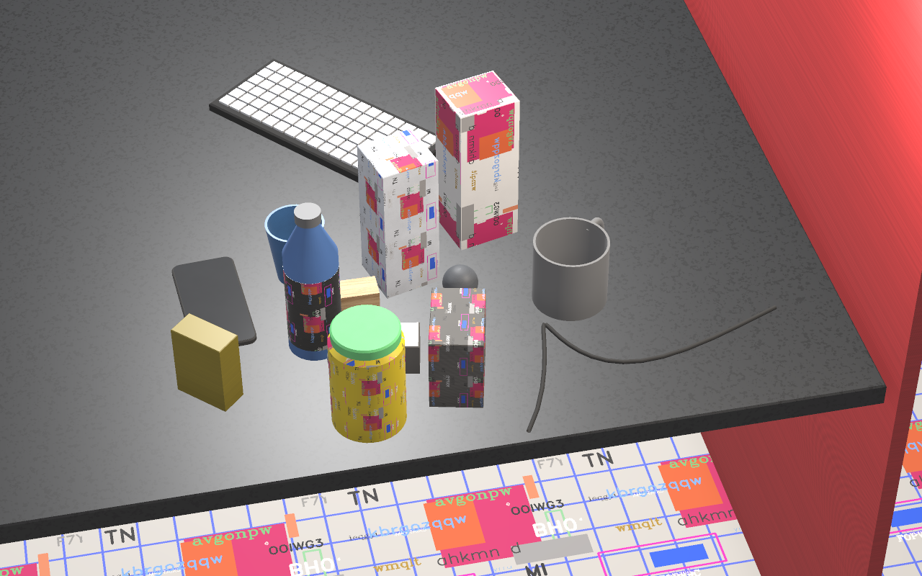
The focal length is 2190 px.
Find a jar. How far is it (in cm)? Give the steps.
Position in the image: (367, 374)
Endpoints: (364, 304), (370, 442)
Size in pixels = sqrt((370 - 364)^2 + (442 - 304)^2) = 138 px
Real size: about 15.5 cm
Depth = focal length * real size / size in pixels = 2190 * 15.5 / 138 = 246.0 cm
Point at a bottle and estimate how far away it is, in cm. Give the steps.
Position in the image: (310, 284)
Endpoints: (284, 283), (339, 279)
Size in pixels = sqrt((339 - 284)^2 + (283 - 279)^2) = 55 px
Real size: about 6.2 cm
Depth = focal length * real size / size in pixels = 2190 * 6.2 / 55 = 246.9 cm
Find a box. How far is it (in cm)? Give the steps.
Position in the image: (457, 347)
Endpoints: (455, 407), (457, 288)
Size in pixels = sqrt((457 - 455)^2 + (407 - 288)^2) = 119 px
Real size: about 13.4 cm
Depth = focal length * real size / size in pixels = 2190 * 13.4 / 119 = 246.6 cm
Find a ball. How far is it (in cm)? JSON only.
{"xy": [460, 277], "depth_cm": 258.0}
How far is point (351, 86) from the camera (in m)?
2.93
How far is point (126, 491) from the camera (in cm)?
237.7
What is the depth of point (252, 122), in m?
2.85
